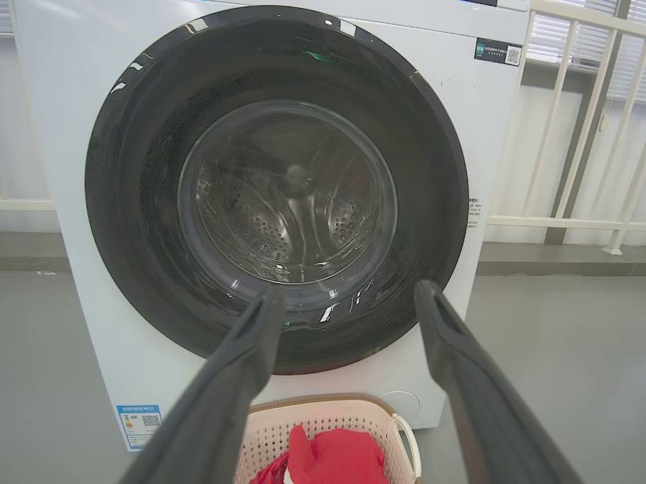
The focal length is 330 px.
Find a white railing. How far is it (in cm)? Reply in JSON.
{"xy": [589, 222], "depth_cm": 164.7}
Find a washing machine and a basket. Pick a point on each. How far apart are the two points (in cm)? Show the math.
Washing machine: pixel (271, 135), depth ≈ 42.8 cm
Basket: pixel (358, 412), depth ≈ 58.8 cm
Difference across the image ≈ 45.1 cm
Depth difference = 58.8 - 42.8 = 16.0 cm
Straight-line distance = √(difference across the image² + depth difference²) = √(45.1² + 16.0²) = 47.9 cm
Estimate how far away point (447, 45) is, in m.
0.403
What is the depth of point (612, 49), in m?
1.334
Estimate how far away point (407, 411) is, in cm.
63.7
